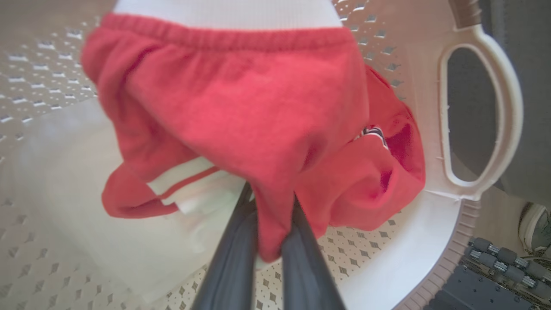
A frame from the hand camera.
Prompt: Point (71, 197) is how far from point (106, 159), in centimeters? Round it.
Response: about 3 cm

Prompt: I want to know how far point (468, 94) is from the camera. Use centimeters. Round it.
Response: about 23 cm

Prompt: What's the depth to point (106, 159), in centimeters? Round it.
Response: about 14 cm

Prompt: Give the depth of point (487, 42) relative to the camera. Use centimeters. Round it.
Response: about 10 cm

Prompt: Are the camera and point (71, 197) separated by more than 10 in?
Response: no

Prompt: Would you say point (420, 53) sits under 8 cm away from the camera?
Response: no

